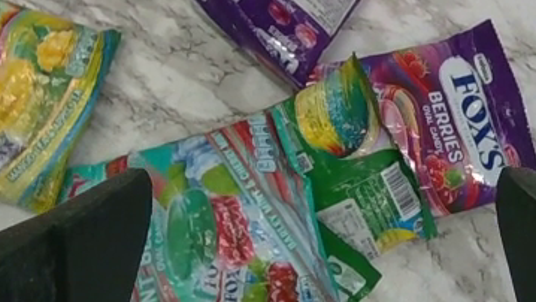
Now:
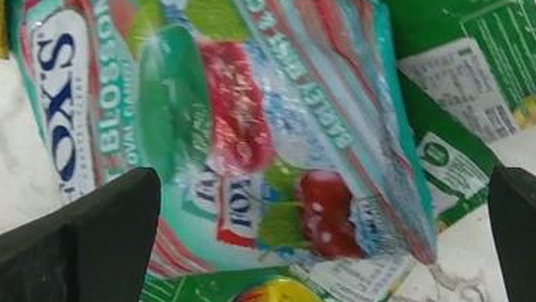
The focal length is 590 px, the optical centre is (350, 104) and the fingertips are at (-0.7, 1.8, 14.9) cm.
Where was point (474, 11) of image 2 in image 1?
[352, 184]
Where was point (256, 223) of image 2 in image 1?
[239, 299]
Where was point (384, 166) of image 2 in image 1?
[313, 260]
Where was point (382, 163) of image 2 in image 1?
[312, 258]
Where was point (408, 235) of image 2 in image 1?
[327, 298]
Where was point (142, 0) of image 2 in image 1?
[172, 176]
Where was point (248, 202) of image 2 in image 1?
[236, 285]
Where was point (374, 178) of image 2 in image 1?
[308, 265]
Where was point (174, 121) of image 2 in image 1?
[192, 241]
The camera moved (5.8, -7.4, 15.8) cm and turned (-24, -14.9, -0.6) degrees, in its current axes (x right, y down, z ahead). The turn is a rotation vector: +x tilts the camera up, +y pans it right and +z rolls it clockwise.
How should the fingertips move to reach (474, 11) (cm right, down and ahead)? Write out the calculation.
Same point in image 1: (352, 184)
Lens distortion: small
With the camera's turn undone = (352, 184) rotated by (24, 14.9, 0.6) degrees = (515, -71)
Disparity in y = -71 - 11 = -82 px
Pixels from centre = -71 - 104 = -175 px
Depth = (focal length · move down - pixels from centre · move ahead) / disparity = (590 · (-7.4) - (-175) · 15.8) / (-82) = (-4366 - (-2765)) / (-82) = -1601 / (-82) = 19.5 cm
Right of the camera = (x - centre x) · depth / focal length = (474 - 350) · 19.5 / 590 = 4.1 cm
Down from the camera = (y - centre y) · depth / focal length = (11 - 104) · 19.5 / 590 = -3.1 cm
From the fingertips = (right, down, depth) - fingertips = (4.1, -3.1, 19.5) - (-0.7, 1.8, 14.9) = (4.8, -4.9, 4.6) cm
If I closed now, would that point be between the fingertips? no
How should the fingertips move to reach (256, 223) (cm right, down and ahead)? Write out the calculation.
Same point in image 1: (239, 299)
Lens distortion: small
With the camera's turn undone = (239, 299) rotated by (24, 14.9, 0.6) degrees = (397, 42)
Disparity in y = 42 - 223 = -181 px
Pixels from centre = 42 - 104 = -62 px
Depth = (focal length · move down - pixels from centre · move ahead) / disparity = (590 · (-7.4) - (-62) · 15.8) / (-181) = (-4366 - (-979.6)) / (-181) = -3386.4 / (-181) = 18.7 cm
Right of the camera = (x - centre x) · depth / focal length = (256 - 350) · 18.7 / 590 = -3.0 cm
Down from the camera = (y - centre y) · depth / focal length = (223 - 104) · 18.7 / 590 = 3.8 cm
From the fingertips = (right, down, depth) - fingertips = (-3.0, 3.8, 18.7) - (-0.7, 1.8, 14.9) = (-2.3, 2.0, 3.8) cm
If I closed now, would that point be between the fingertips? no
